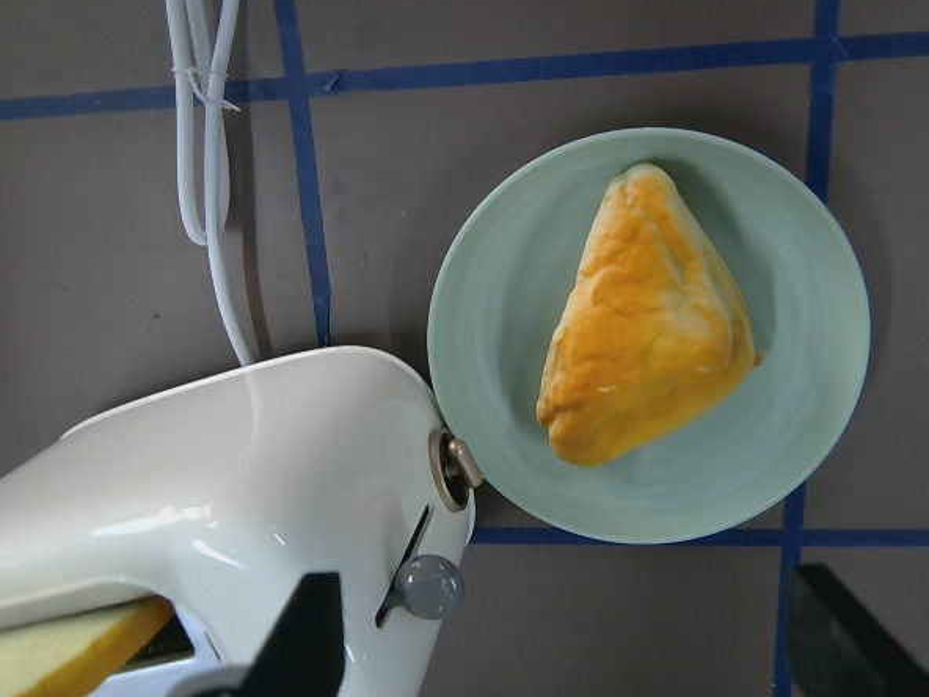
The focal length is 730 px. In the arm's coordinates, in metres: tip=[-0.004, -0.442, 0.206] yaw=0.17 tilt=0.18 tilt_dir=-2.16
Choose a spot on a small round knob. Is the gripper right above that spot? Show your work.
Small round knob: at (427, 580)
Going straight down, the gripper lands at: (580, 372)
Offset right in the picture ≈ -0.050 m
Offset up in the picture ≈ -0.049 m
Picture right, in the arm's axes = (cos(yaw), sin(yaw)) = (cos(0.17), sin(0.17)) = (0.986, 0.169)
Picture up, in the arm's axes = (-sin(yaw), cos(yaw)) = (-0.169, 0.986)
Move = offset right × picture right + offset up × picture up = -0.050 × (0.986, 0.169) + (-0.049) × (-0.169, 0.986) = (-0.041, -0.057) m
New position = tip + move = (-0.004, -0.442) + (-0.041, -0.057) = (-0.045, -0.499) m
Distance to move = √((-0.041)² + (-0.057)²) = 0.070 m
Lined up (within 0.02 m)? 0.070 ≥ 0.02, so no
